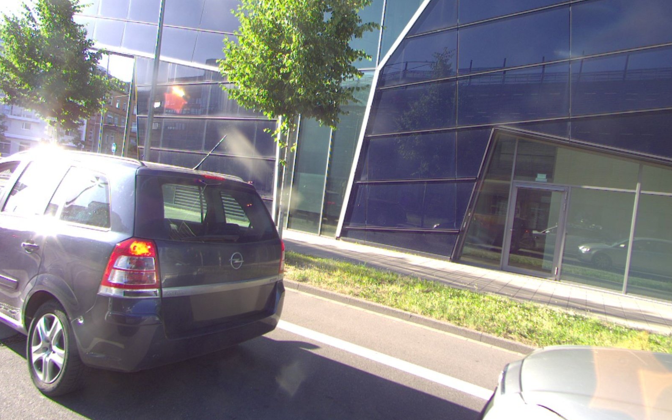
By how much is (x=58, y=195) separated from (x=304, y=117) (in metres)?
5.44

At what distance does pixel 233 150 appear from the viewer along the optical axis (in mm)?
15730

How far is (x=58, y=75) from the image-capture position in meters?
12.5

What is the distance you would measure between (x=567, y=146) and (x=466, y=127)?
2.46 metres

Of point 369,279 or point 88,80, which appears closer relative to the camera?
point 369,279

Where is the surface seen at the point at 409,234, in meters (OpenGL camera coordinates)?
(2.10, -0.66, -11.90)

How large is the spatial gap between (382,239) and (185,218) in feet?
32.2

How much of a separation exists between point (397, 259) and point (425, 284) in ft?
8.65

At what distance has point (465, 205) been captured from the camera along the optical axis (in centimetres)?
1108

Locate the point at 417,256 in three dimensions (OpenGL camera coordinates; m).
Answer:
(2.27, -1.25, -11.62)

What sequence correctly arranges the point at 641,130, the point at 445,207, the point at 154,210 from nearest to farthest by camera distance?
the point at 154,210
the point at 641,130
the point at 445,207

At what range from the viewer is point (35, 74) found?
39.4 feet

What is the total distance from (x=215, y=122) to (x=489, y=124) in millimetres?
10281

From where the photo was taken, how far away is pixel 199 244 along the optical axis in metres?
4.09

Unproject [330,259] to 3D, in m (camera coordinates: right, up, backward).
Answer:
(-0.12, -1.08, -9.38)

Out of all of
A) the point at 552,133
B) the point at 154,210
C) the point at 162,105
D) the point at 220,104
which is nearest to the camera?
the point at 154,210

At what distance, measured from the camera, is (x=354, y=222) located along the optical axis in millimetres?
12874

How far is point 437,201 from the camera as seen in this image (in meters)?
11.6

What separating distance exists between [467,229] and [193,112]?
11.7 meters

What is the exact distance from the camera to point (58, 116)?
13623mm

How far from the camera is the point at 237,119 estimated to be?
1560 centimetres

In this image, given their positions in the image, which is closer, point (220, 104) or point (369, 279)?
point (369, 279)

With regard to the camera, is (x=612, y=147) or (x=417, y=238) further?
(x=417, y=238)
